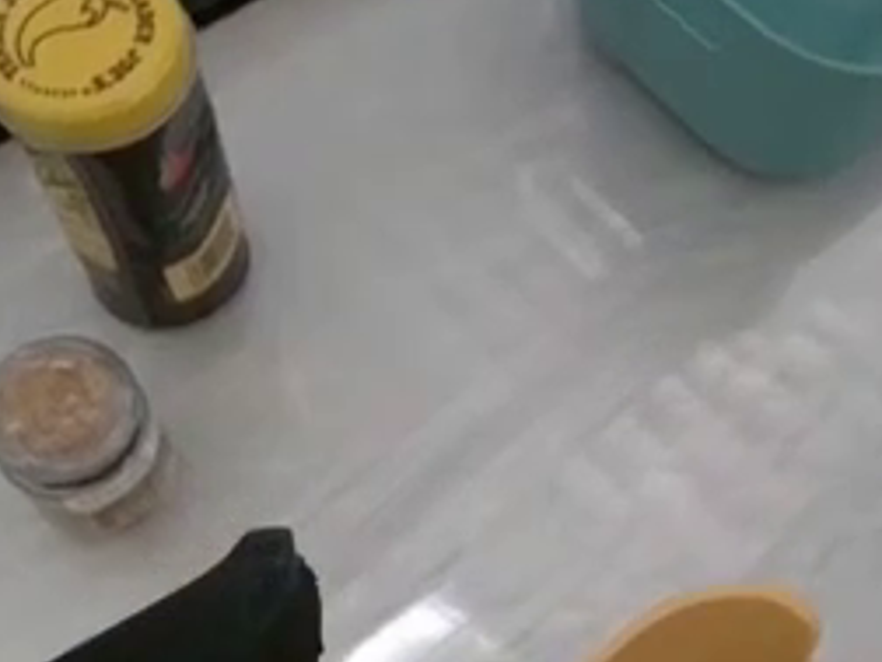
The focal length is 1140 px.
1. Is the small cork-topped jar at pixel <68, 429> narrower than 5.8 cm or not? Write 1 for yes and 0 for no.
1
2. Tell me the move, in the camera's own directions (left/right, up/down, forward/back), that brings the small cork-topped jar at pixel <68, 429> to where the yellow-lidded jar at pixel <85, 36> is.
1.2 cm to the right, 9.2 cm up, 1.9 cm back
